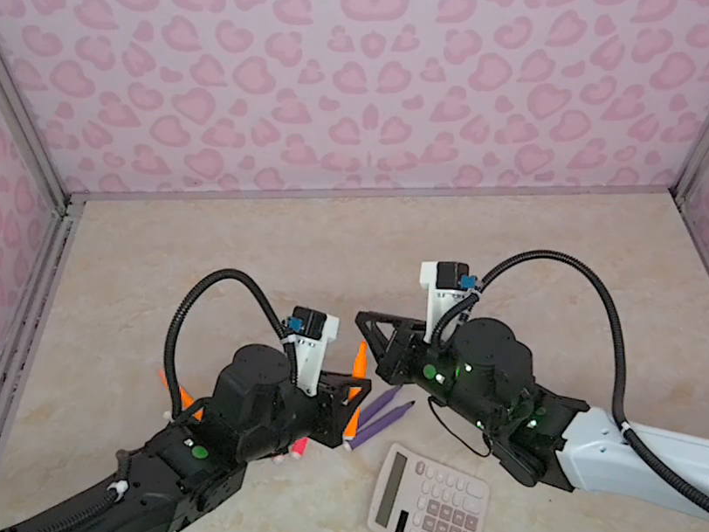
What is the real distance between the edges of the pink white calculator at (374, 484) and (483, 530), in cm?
15.1
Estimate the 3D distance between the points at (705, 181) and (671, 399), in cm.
46.6
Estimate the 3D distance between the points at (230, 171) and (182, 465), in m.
0.73
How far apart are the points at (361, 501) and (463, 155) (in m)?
0.64
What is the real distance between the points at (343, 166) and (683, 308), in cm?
62.9
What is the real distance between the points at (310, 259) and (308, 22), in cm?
39.1
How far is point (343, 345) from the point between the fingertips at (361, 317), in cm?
7.6
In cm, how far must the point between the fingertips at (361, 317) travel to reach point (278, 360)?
17.6
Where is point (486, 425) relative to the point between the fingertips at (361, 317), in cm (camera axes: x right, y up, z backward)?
12.2, -9.6, 13.2
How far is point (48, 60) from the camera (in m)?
1.04
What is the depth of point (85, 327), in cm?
105.8
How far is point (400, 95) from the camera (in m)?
1.11
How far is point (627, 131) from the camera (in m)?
1.17
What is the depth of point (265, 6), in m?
0.99
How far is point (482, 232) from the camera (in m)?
1.18
